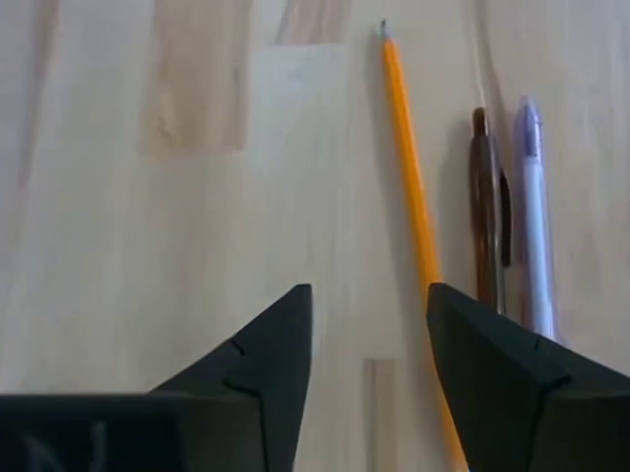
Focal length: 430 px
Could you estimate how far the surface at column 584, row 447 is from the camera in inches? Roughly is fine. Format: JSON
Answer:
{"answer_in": 2}
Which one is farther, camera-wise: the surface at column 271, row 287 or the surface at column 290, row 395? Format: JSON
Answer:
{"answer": "surface at column 271, row 287"}
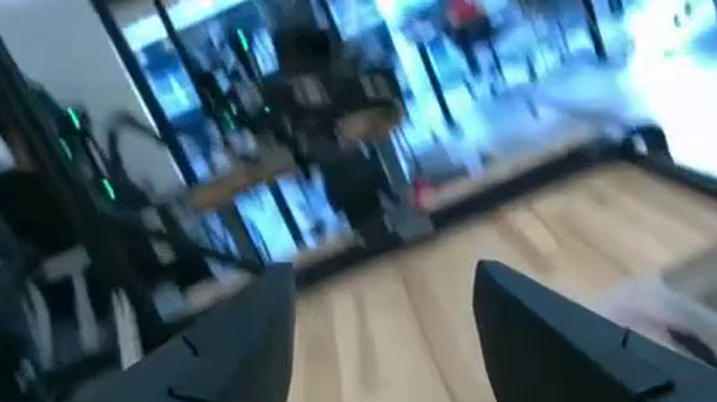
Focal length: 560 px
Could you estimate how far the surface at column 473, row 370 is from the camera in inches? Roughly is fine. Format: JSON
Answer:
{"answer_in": 20}
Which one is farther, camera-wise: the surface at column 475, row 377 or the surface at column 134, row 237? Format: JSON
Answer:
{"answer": "surface at column 134, row 237"}
